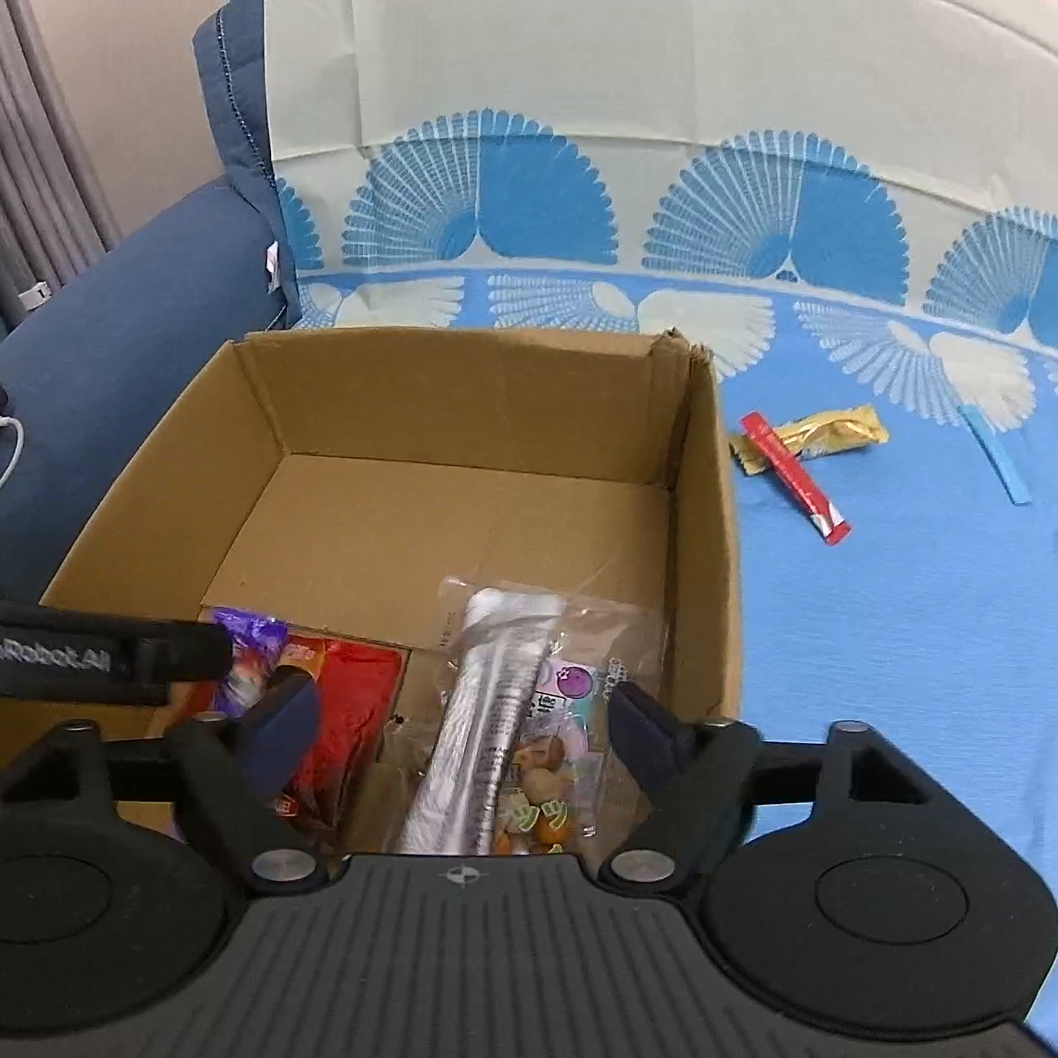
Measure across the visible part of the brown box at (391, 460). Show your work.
Actual span ≈ 17.1 cm
Endpoints: (391, 643), (392, 329)
Apparent span = √((392 - 391)² + (643 - 329)²) = 314 px
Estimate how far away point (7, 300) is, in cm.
61.7
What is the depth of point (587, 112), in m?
0.432
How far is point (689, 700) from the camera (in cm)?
21.9
